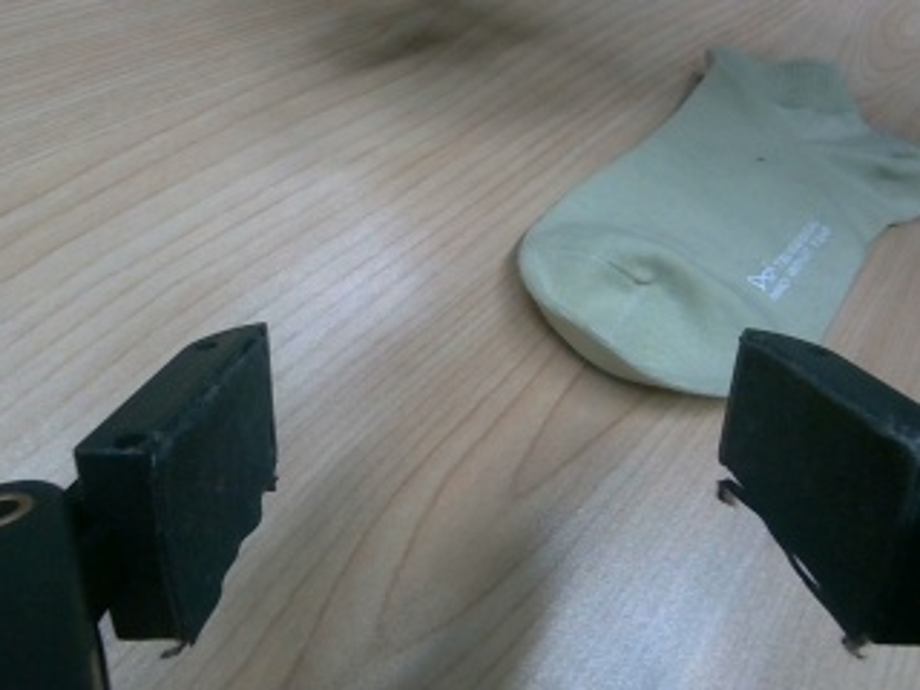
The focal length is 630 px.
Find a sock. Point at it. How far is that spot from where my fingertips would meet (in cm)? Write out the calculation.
Where the fingertips would meet: pixel (496, 387), depth ~ 11.4 cm
Sock: pixel (702, 245), depth ~ 18.3 cm
Ahead = object depth - fingertip depth = 18.3 - 11.4 = 6.9 cm
Right of the fingertips ~ 6.7 cm
Down from the fingertips ~ -3.7 cm
Straight-line distance = sqrt(ahead**2 + right**2 + down**2) = sqrt(6.9**2 + 6.7**2 + (-3.7)**2) = 10.3 cm
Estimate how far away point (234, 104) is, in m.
0.172
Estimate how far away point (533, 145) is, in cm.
19.2
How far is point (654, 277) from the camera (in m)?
0.166
